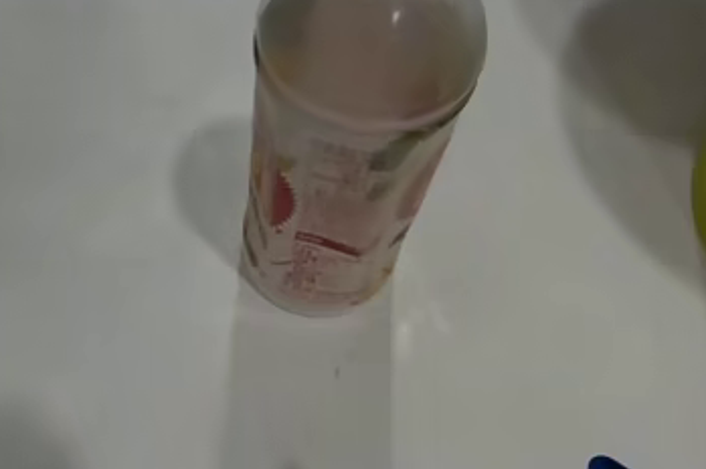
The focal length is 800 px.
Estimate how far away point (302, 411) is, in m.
0.33
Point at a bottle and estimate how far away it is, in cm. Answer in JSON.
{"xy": [365, 53], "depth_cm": 20.5}
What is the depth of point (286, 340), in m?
0.34
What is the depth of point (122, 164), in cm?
37.2
